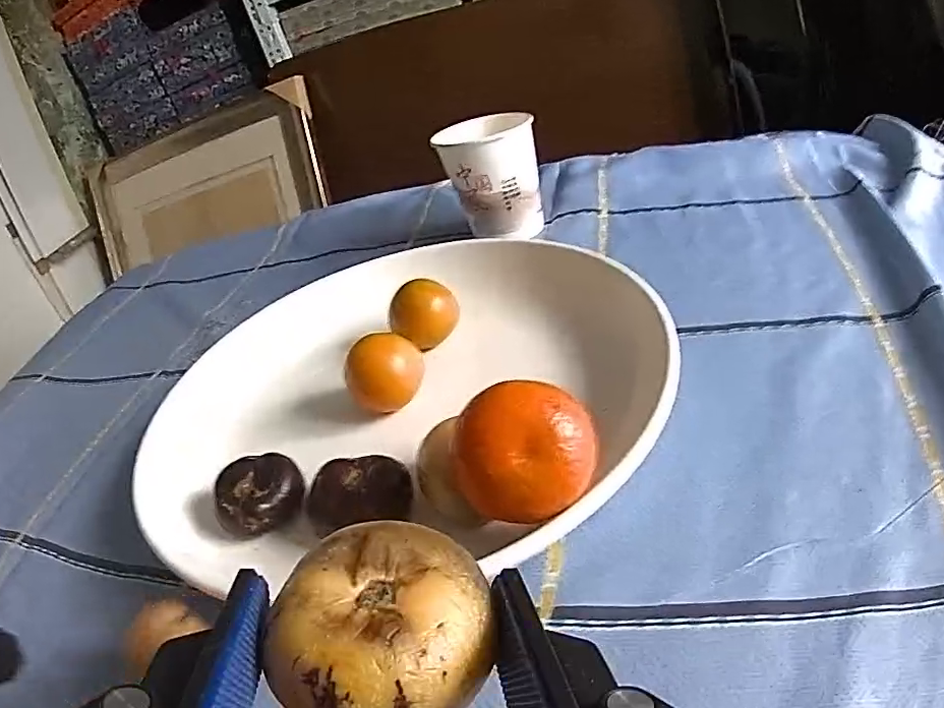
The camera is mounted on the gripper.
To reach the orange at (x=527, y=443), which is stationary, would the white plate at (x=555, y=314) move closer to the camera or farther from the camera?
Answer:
closer
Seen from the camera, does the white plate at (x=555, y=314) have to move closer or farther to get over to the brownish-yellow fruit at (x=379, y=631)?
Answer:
closer
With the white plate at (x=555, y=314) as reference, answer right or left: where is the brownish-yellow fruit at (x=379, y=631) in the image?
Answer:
left
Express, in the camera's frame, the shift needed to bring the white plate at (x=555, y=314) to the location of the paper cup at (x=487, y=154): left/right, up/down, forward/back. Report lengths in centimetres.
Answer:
left 2.1, up 12.3 and forward 6.8
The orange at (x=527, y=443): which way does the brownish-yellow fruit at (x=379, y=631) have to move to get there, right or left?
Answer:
right
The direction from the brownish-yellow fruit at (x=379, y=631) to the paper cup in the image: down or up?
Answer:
up
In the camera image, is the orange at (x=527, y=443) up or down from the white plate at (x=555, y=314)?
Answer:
down
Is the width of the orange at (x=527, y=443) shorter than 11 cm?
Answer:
Yes.
